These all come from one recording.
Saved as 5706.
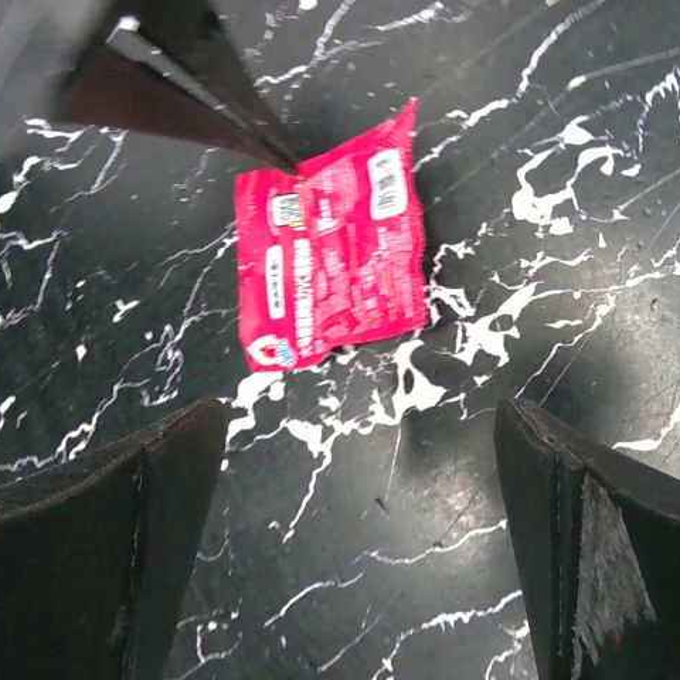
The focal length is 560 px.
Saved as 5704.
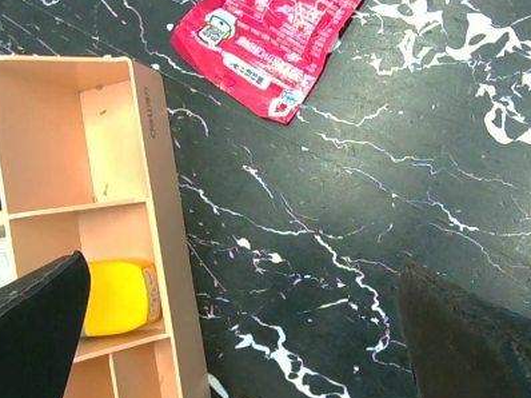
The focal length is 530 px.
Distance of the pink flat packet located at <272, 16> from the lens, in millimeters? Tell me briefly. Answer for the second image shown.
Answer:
About 308 mm from the camera.
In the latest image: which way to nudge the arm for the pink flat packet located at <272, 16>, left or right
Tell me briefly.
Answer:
Easy: right.
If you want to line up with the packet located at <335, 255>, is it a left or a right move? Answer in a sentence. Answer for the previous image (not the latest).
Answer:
That's left.
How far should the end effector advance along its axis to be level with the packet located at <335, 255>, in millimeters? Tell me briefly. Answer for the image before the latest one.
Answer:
Roughly 73 mm ahead of the tips.
